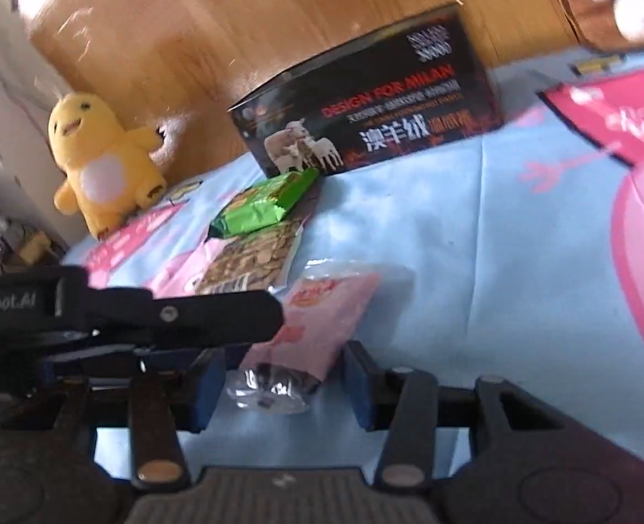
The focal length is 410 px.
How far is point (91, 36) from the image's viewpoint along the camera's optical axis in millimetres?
532

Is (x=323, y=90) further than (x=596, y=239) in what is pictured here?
Yes

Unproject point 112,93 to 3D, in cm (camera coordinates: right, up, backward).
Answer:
(-36.0, 29.6, -60.9)

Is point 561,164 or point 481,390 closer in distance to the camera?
point 481,390

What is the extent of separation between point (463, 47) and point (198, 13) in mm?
421

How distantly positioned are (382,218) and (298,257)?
0.055m

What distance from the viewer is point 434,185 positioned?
0.235m

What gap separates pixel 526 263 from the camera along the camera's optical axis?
0.156 meters

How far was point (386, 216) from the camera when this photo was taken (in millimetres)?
236

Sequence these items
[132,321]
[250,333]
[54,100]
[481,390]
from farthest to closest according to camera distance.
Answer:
[54,100]
[250,333]
[132,321]
[481,390]

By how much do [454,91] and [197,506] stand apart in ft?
0.869

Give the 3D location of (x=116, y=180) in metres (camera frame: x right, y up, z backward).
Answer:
(-0.297, 0.119, -0.537)

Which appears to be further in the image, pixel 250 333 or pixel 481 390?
pixel 250 333

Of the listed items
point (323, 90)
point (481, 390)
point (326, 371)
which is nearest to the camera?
point (481, 390)

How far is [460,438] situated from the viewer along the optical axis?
0.378ft

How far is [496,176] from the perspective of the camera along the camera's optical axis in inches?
8.30

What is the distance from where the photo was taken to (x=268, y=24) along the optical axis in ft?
1.545

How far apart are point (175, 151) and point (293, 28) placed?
0.938ft

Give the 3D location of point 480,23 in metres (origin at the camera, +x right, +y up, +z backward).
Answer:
(0.186, 0.266, -0.385)

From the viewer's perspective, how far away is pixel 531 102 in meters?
0.257

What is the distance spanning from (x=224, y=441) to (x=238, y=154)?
1.500ft

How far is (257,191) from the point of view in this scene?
0.309m

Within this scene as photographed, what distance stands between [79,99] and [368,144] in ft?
1.502
